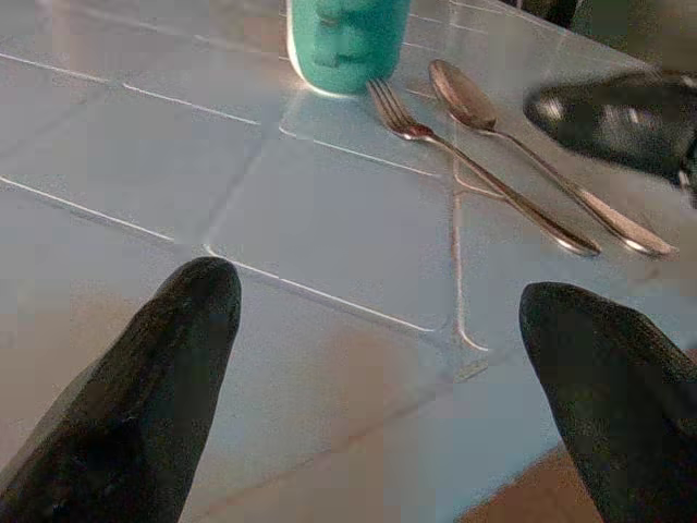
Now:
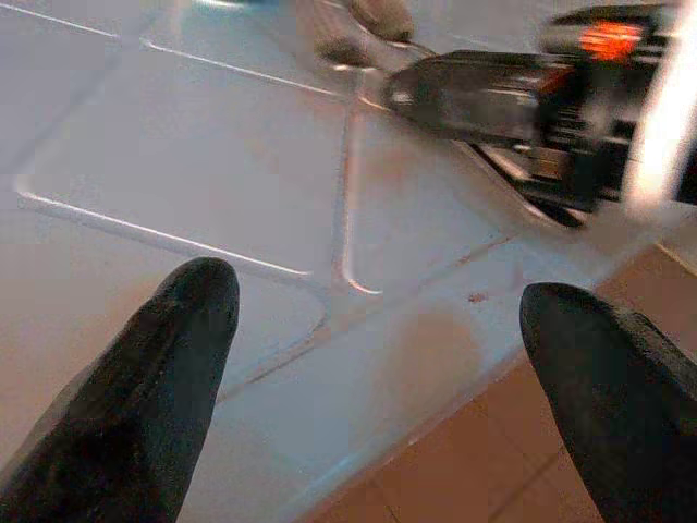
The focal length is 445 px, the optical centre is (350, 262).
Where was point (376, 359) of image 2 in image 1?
[492, 405]
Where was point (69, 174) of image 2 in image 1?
[237, 238]
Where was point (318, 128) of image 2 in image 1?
[425, 205]
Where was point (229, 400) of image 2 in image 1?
[380, 428]
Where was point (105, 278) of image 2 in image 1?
[275, 324]
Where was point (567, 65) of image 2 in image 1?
moved
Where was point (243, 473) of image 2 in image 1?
[397, 487]
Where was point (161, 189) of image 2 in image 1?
[308, 253]
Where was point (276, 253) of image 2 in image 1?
[403, 311]
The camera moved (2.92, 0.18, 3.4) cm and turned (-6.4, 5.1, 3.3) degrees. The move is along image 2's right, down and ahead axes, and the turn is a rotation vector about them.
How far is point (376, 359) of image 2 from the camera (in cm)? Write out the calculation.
Same point in image 1: (492, 405)
Lens distortion: small
Corrected for the turn = (492, 405) rotated by (6.4, -5.1, -3.3) degrees = (452, 342)
Shift in x = 452 - 376 = 76 px
Pixels from centre = 452 - 350 = 102 px
Depth = (focal length * move right - pixels from centre * move ahead) / shift = (445 * 2.92 - 102 * 3.4) / 76 = (1299.4 - 346.8) / 76 = 952.6 / 76 = 12.5 cm
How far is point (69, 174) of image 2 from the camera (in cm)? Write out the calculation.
Same point in image 1: (237, 238)
Lens distortion: small
Corrected for the turn = (237, 238) rotated by (6.4, -5.1, -3.3) degrees = (189, 194)
Shift in x = 189 - 69 = 120 px
Pixels from centre = 189 - 350 = -161 px
Depth = (focal length * move right - pixels from centre * move ahead) / shift = (445 * 2.92 - (-161) * 3.4) / 120 = (1299.4 - (-547.4)) / 120 = 1846.8 / 120 = 15.4 cm
